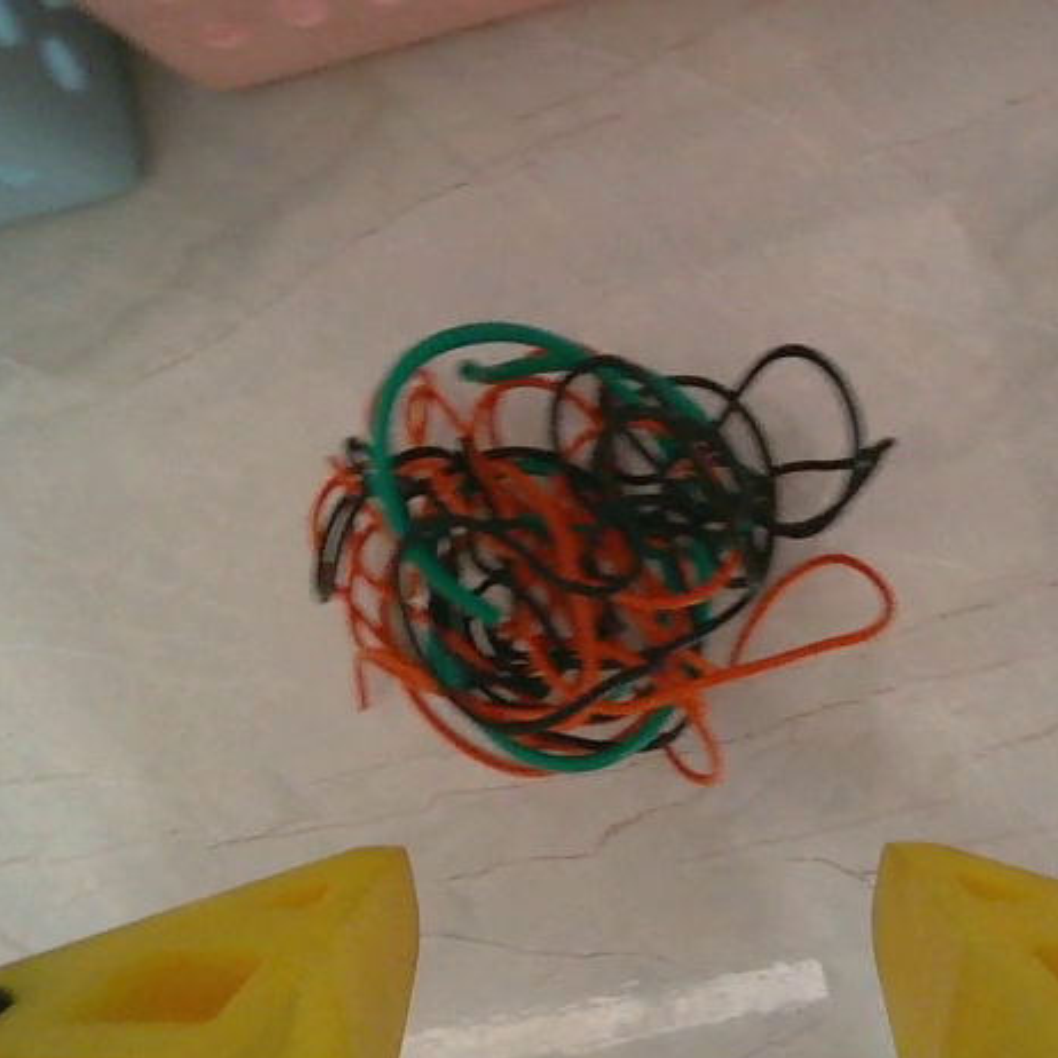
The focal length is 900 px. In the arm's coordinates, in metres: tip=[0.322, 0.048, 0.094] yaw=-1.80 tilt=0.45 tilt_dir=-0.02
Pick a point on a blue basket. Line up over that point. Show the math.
Blue basket: at (21, 120)
Spot straight below the gripper: (681, 733)
Gap right in the picture: about -0.104 m
Gap up in the picture: about 0.106 m
Picture right, in the arm's axes = (cos(yaw), sin(yaw)) = (cos(-1.80), sin(-1.80)) = (-0.227, -0.974)
Picture up, in the arm's axes = (-sin(yaw), cos(yaw)) = (0.974, -0.227)
Move = gap right * picture right + gap up * picture up = -0.104 * (-0.227, -0.974) + 0.106 * (0.974, -0.227) = (0.127, 0.077) m
Target = tip + move = (0.322, 0.048) + (0.127, 0.077) = (0.449, 0.125) m
Distance to move = sqrt(0.127^2 + 0.077^2) = 0.149 m
Already lined up (within 0.02 m)? 0.149 >= 0.02, so no
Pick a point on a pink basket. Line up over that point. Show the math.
Pink basket: at (230, 44)
Spot straight below the gripper: (681, 733)
Gap right in the picture: about -0.075 m
Gap up in the picture: about 0.123 m
Picture right, in the arm's axes = (cos(yaw), sin(yaw)) = (cos(-1.80), sin(-1.80)) = (-0.227, -0.974)
Picture up, in the arm's axes = (-sin(yaw), cos(yaw)) = (0.974, -0.227)
Move = gap right * picture right + gap up * picture up = -0.075 * (-0.227, -0.974) + 0.123 * (0.974, -0.227) = (0.137, 0.045) m
Target = tip + move = (0.322, 0.048) + (0.137, 0.045) = (0.459, 0.093) m
Distance to move = sqrt(0.137^2 + 0.045^2) = 0.144 m
Already lined up (within 0.02 m)? 0.144 >= 0.02, so no
